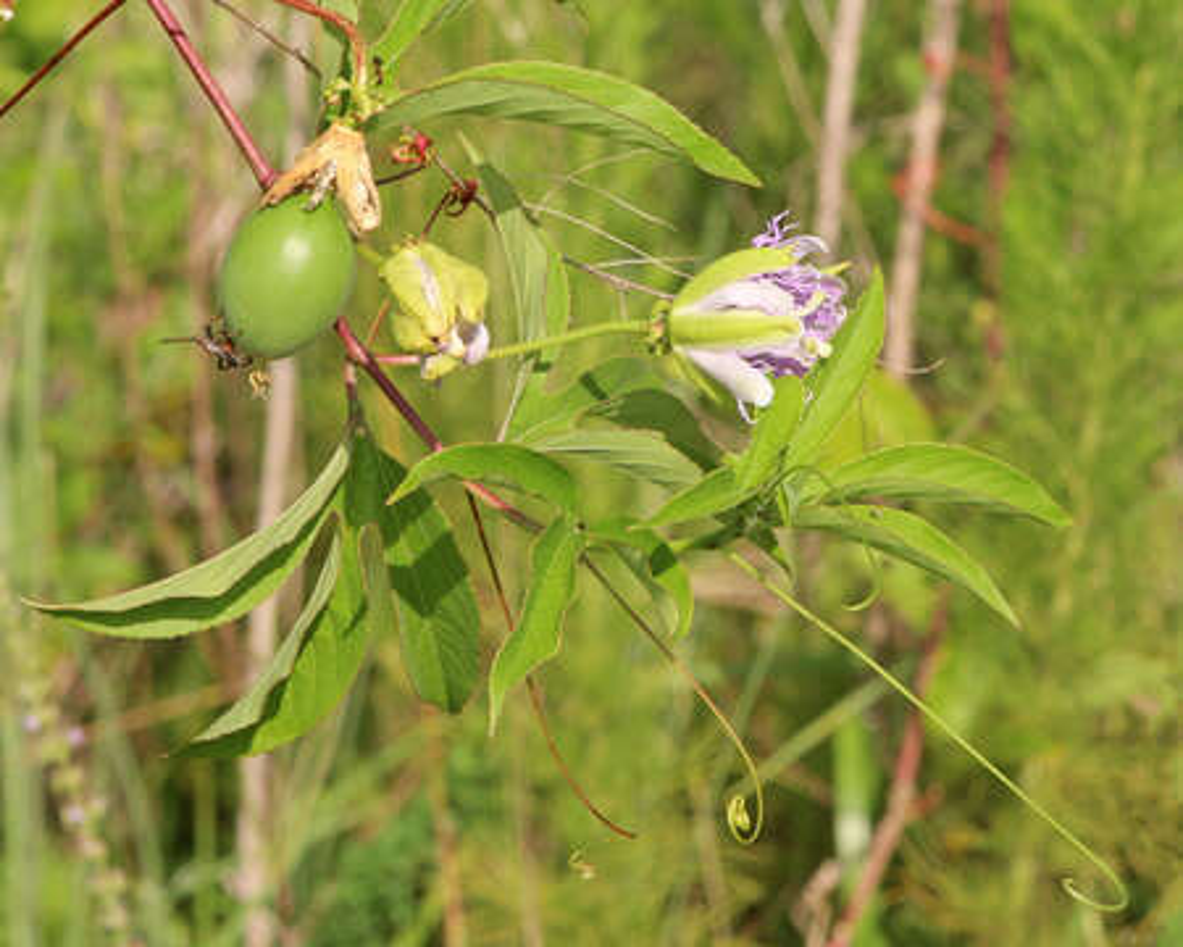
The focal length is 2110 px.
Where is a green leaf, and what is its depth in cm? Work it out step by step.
Pixel: (569, 109)
Opposite edges: (395, 101), (758, 180)
Size in pixels = √((758 − 395)² + (180 − 101)²) = 371 px
Real size ≈ 9.5 cm
Distance = focal length × real size / size in pixels = 2110 × 9.5 / 371 = 54.0 cm
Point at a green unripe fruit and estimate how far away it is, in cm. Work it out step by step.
Pixel: (285, 277)
Opposite edges: (245, 351), (327, 201)
Size in pixels = √((327 − 245)² + (351 − 201)²) = 171 px
Real size ≈ 4.4 cm
Distance = focal length × real size / size in pixels = 2110 × 4.4 / 171 = 54.3 cm
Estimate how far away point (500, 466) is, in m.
0.551
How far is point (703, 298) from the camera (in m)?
0.559
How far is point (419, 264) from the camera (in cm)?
55.4
